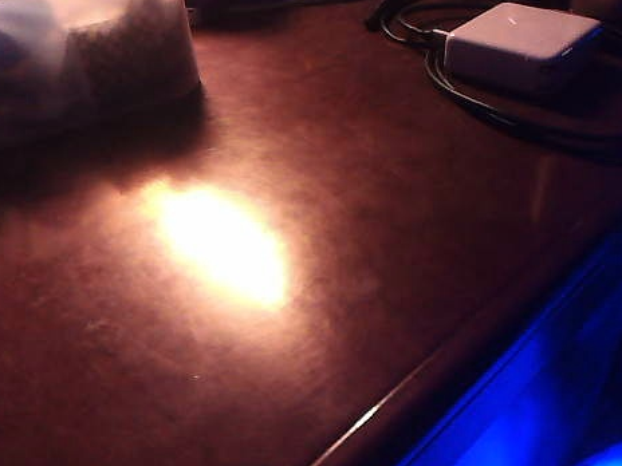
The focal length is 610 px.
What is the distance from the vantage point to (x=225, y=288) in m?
0.270

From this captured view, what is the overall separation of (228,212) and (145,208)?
1.76 inches

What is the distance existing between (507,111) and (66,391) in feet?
0.925

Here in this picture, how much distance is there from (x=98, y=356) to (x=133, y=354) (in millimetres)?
14

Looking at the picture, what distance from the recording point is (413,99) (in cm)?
40.1

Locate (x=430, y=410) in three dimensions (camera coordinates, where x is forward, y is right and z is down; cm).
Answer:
(21.9, 4.4, 6.4)

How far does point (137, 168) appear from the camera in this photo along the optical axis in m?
0.357

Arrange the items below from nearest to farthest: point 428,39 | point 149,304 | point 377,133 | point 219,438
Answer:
point 219,438 → point 149,304 → point 377,133 → point 428,39

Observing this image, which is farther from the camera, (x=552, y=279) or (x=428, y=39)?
(x=428, y=39)

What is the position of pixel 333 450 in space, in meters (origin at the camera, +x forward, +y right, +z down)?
(0.203, 0.007, 0.073)

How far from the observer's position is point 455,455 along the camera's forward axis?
239 mm

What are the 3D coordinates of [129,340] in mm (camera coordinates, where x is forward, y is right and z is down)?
(250, -73, 44)

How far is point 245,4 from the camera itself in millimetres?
558

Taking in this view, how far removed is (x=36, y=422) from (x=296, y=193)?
0.163m

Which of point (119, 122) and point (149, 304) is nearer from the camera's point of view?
point (149, 304)

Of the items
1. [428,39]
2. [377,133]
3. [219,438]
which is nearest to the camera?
[219,438]

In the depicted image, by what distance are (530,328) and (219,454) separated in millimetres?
137

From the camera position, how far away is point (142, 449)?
0.209 m

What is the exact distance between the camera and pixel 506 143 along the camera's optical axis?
0.350 meters

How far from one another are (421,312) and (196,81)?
26.6cm

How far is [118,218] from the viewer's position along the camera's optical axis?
317mm

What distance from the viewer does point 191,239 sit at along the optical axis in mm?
300

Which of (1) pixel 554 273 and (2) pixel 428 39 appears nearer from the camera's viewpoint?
(1) pixel 554 273
